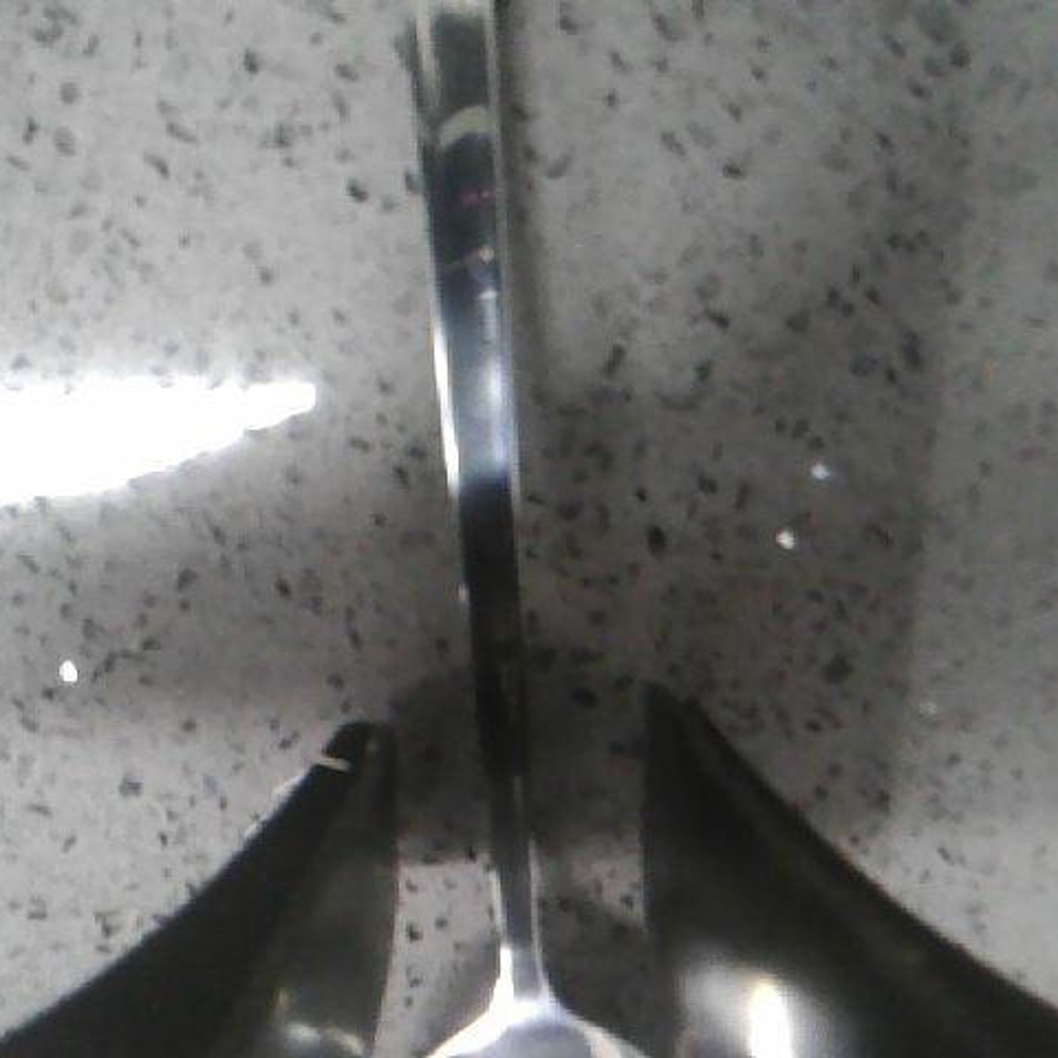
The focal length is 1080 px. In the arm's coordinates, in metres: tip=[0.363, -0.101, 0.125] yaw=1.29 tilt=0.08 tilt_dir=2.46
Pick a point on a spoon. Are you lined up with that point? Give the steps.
Spoon: at (481, 510)
Going straight down, the gripper lands at: (530, 749)
Error right in the picture ≈ -0.004 m
Error up in the picture ≈ 0.029 m
Picture right, in the arm's axes = (cos(yaw), sin(yaw)) = (cos(1.29), sin(1.29)) = (0.277, 0.961)
Picture up, in the arm's axes = (-sin(yaw), cos(yaw)) = (-0.961, 0.277)
Move = error right * picture right + error up * picture up = -0.004 * (0.277, 0.961) + 0.029 * (-0.961, 0.277) = (-0.029, 0.004) m
New position = tip + move = (0.363, -0.101) + (-0.029, 0.004) = (0.334, -0.097) m
Length of the move = sqrt((-0.029)^2 + 0.004^2) = 0.029 m
Lined up (within 0.02 m)? 0.029 >= 0.02, so no
